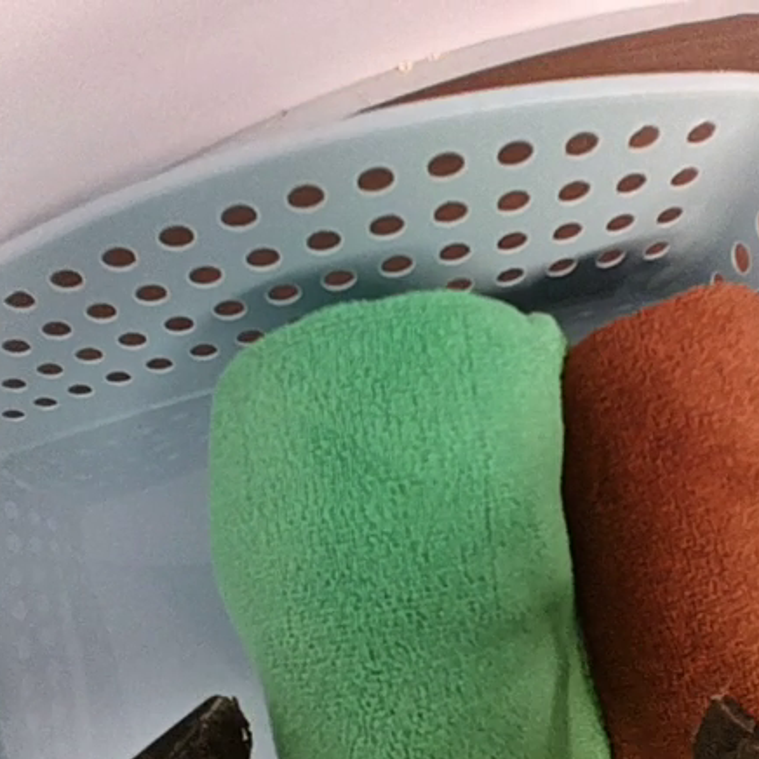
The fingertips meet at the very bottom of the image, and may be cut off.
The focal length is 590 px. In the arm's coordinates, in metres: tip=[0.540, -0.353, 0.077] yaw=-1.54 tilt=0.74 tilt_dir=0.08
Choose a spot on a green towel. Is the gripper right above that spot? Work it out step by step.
Green towel: at (390, 556)
Going straight down, the gripper lands at: (468, 738)
Error right in the image ~ -0.012 m
Error up in the image ~ 0.031 m
Image right, in the arm's axes = (cos(yaw), sin(yaw)) = (cos(-1.54), sin(-1.54)) = (0.031, -1.000)
Image up, in the arm's axes = (-sin(yaw), cos(yaw)) = (1.000, 0.031)
Move = error right * image right + error up * image up = -0.012 * (0.031, -1.000) + 0.031 * (1.000, 0.031) = (0.031, 0.013) m
New position = tip + move = (0.540, -0.353) + (0.031, 0.013) = (0.571, -0.340) m
Distance to move = sqrt(0.031**2 + 0.013**2) = 0.034 m
Lined up (within 0.02 m)? 0.034 >= 0.02, so no
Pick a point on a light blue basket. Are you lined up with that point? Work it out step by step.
Light blue basket: at (58, 366)
Going straight down, the gripper lands at: (468, 738)
Error right in the image ~ -0.119 m
Error up in the image ~ 0.083 m
Image right, in the arm's axes = (cos(yaw), sin(yaw)) = (cos(-1.54), sin(-1.54)) = (0.031, -1.000)
Image up, in the arm's axes = (-sin(yaw), cos(yaw)) = (1.000, 0.031)
Move = error right * image right + error up * image up = -0.119 * (0.031, -1.000) + 0.083 * (1.000, 0.031) = (0.079, 0.122) m
New position = tip + move = (0.540, -0.353) + (0.079, 0.122) = (0.619, -0.231) m
Distance to move = sqrt(0.079**2 + 0.122**2) = 0.145 m
Lined up (within 0.02 m)? 0.145 >= 0.02, so no
